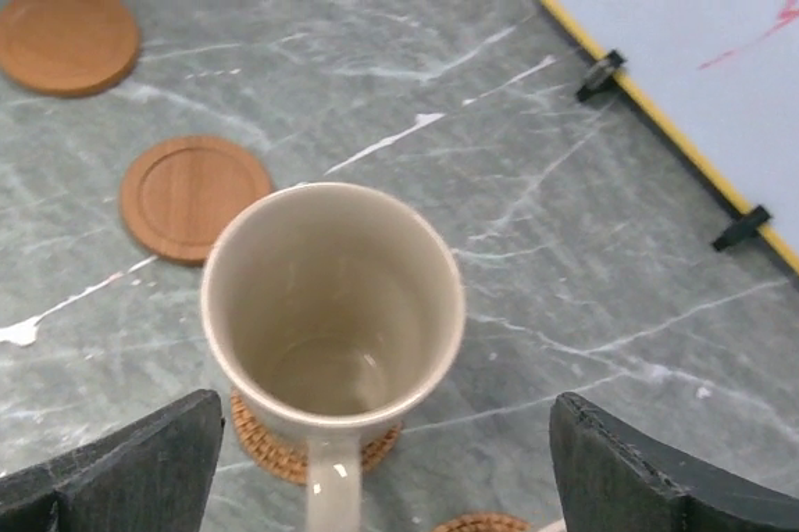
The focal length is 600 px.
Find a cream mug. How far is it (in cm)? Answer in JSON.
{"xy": [334, 311], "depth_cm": 30.7}
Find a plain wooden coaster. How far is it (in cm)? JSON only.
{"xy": [64, 42], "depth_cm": 39.2}
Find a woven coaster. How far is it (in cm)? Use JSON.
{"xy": [468, 531], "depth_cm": 32.8}
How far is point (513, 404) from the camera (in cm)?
36.2
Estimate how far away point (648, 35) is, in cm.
42.7
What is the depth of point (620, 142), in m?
0.45
